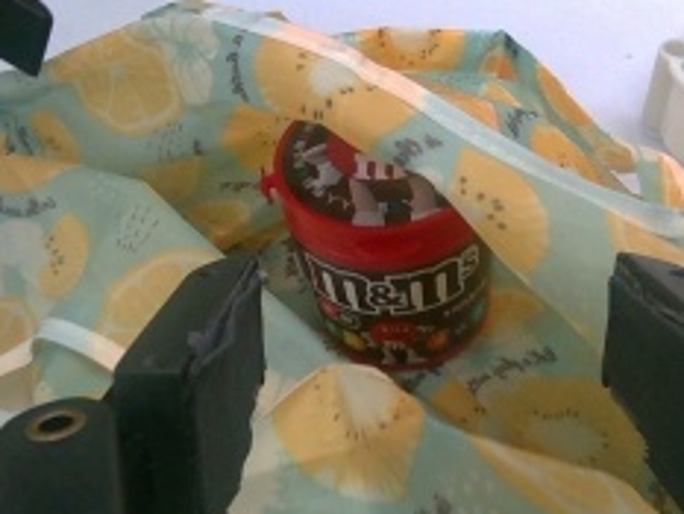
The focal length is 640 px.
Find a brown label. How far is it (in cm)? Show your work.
Pixel: (397, 312)
Edge pixels: (320, 311), (482, 302)
Span in the image = √((482 - 320)² + (311 - 302)²) = 162 px
True span ≈ 5.2 cm
Depth = focal length × true span / span in the image = 640 × 5.2 / 162 = 20.5 cm
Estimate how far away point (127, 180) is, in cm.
21.7
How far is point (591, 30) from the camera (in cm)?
33.7
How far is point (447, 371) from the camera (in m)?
0.21
